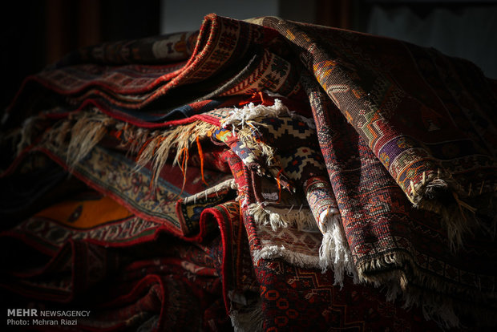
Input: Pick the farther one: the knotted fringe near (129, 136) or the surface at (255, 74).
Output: the knotted fringe near (129, 136)
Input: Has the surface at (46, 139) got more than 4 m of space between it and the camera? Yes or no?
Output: no
